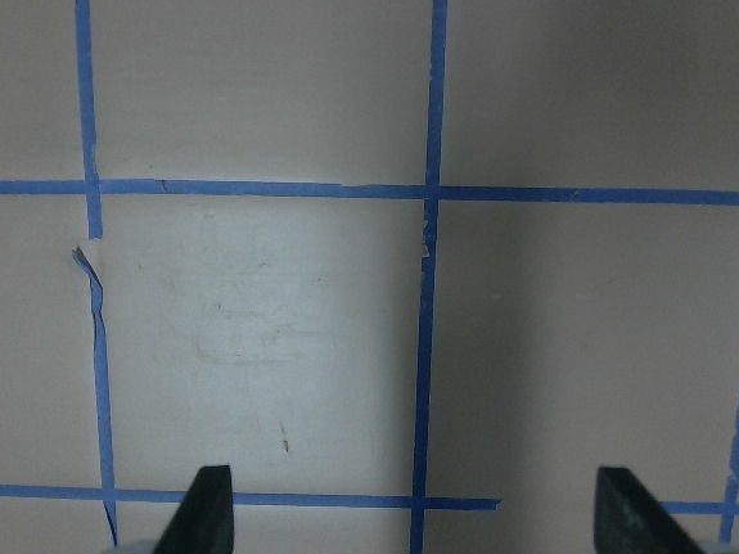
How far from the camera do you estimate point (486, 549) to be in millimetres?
477

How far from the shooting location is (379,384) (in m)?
0.45

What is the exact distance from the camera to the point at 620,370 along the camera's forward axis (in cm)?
44.8

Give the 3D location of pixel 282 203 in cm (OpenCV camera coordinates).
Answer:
(-6.3, -5.3, 42.6)

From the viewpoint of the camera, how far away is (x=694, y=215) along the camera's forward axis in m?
0.43

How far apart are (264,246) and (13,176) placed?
0.608 feet

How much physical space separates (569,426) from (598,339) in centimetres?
7.0

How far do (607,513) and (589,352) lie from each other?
325 mm

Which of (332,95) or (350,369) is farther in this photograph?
(350,369)

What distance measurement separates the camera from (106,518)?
0.47 metres

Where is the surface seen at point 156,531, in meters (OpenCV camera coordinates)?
(-0.169, 0.202, 0.474)

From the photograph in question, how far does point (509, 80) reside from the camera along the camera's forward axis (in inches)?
16.11

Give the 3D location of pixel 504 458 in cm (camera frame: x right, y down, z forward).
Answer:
(10.4, 13.9, 46.2)

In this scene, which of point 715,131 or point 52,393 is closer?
point 715,131

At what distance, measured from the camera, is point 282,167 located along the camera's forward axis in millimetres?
421

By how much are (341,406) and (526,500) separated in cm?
16.3

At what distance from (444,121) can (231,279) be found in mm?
190

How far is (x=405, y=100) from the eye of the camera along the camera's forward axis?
41.2cm

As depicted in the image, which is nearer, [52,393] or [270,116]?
[270,116]

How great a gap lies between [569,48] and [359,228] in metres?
0.19

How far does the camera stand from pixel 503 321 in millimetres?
441
